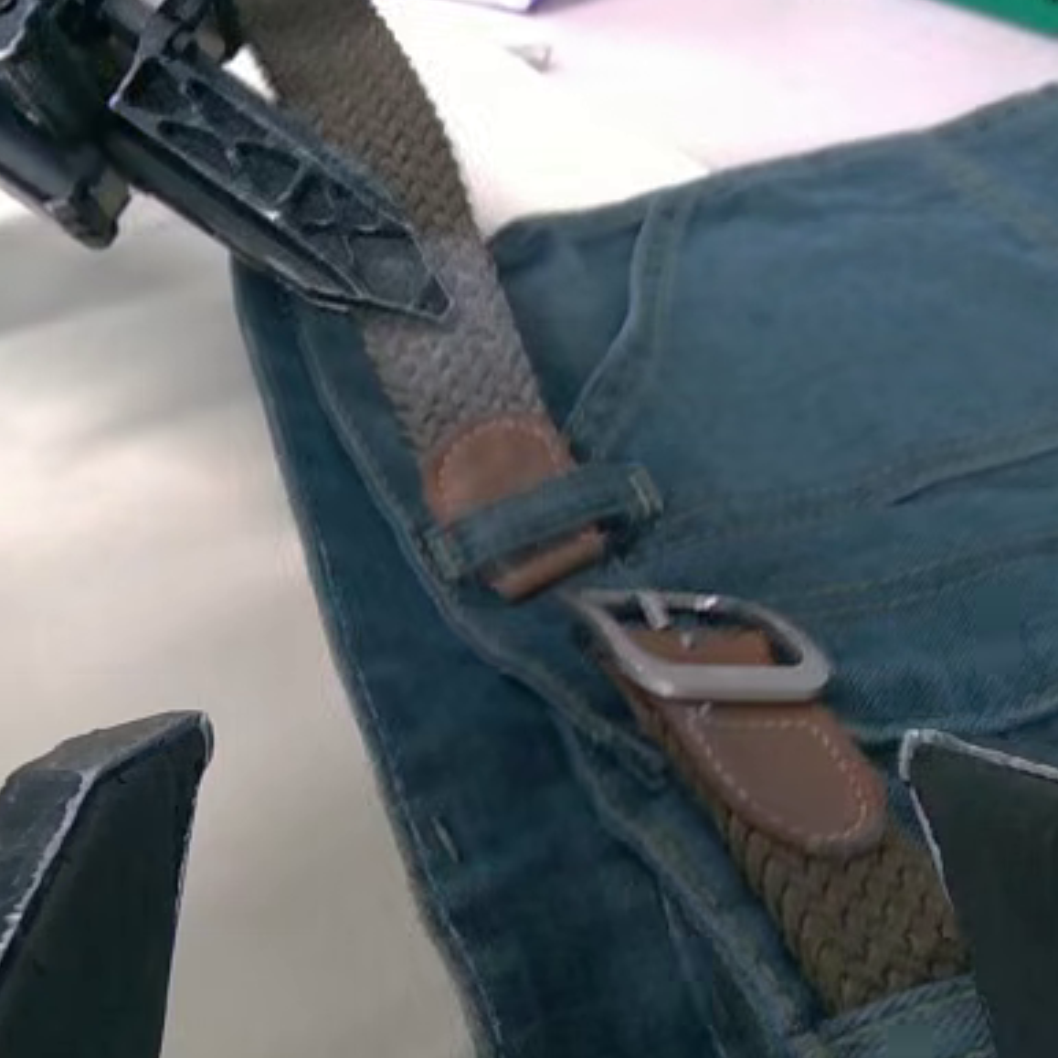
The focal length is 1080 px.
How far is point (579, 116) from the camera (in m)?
0.402
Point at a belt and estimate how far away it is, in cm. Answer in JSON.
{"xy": [722, 678], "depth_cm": 19.0}
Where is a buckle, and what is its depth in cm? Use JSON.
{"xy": [607, 609], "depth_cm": 20.9}
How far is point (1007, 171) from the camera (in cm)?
35.6
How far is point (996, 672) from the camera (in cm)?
20.6
